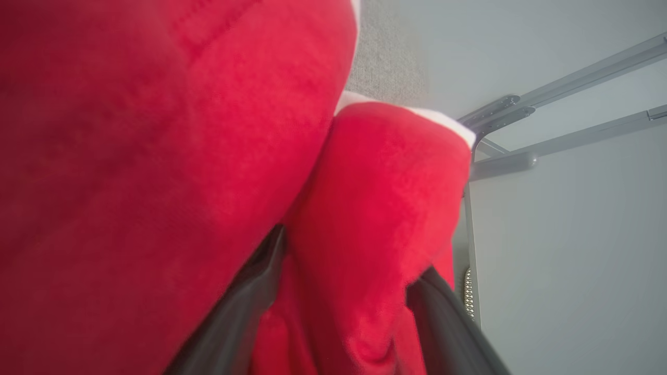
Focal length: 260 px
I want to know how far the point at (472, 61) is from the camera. around 50 cm
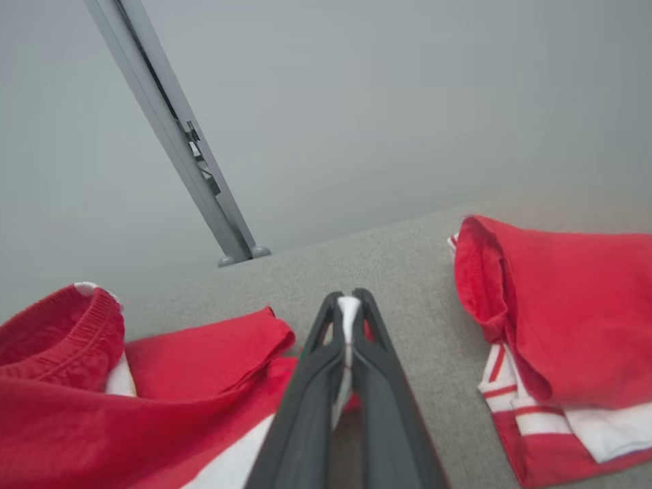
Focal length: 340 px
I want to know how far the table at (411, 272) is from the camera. around 29 cm
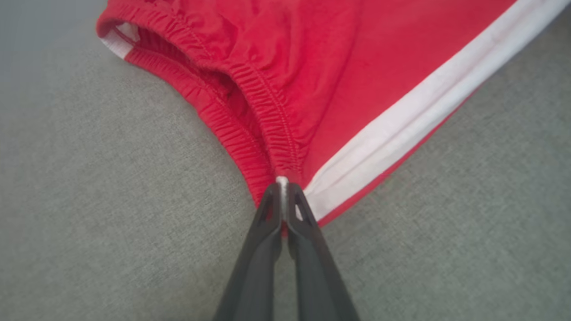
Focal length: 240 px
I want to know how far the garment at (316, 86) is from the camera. around 13 cm
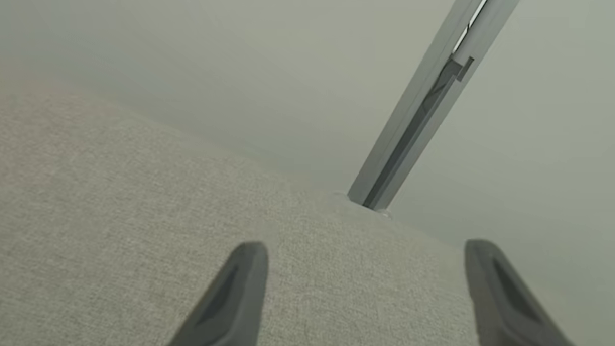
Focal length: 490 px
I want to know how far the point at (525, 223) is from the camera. around 77 cm
